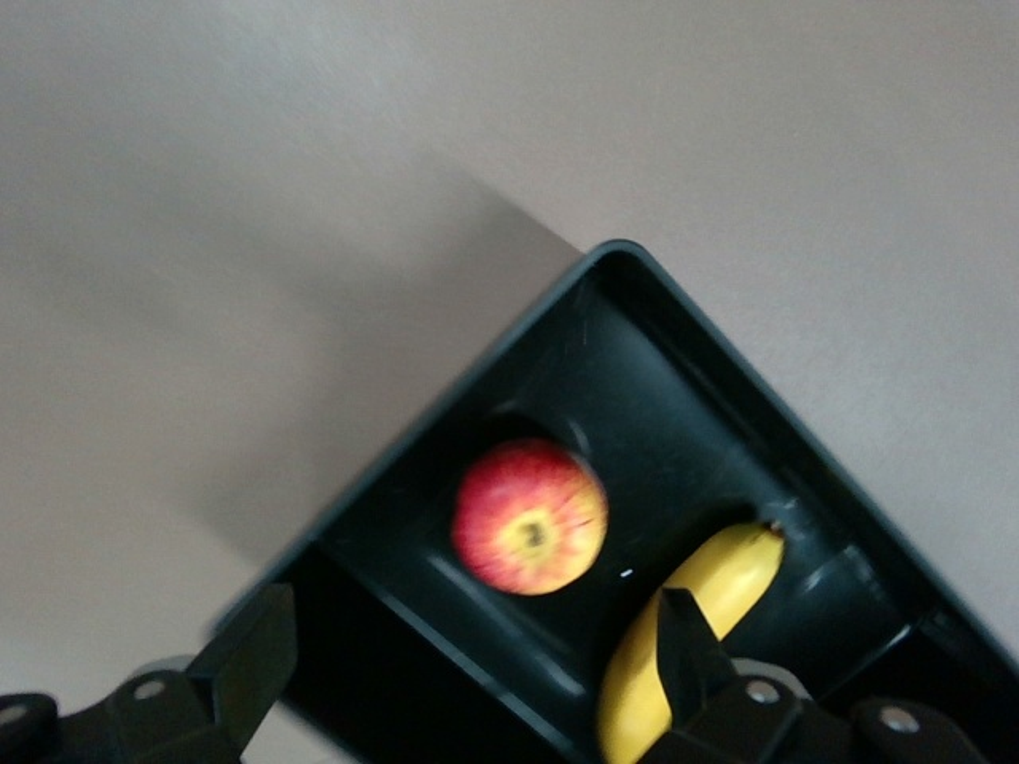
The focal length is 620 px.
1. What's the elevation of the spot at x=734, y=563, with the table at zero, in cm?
It's 3.4 centimeters up.
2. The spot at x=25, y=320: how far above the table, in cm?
It's 0.0 centimeters up.
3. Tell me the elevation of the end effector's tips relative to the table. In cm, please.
The drop is 18.2 centimeters.
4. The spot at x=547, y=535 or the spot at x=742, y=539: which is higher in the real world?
The spot at x=547, y=535 is higher.
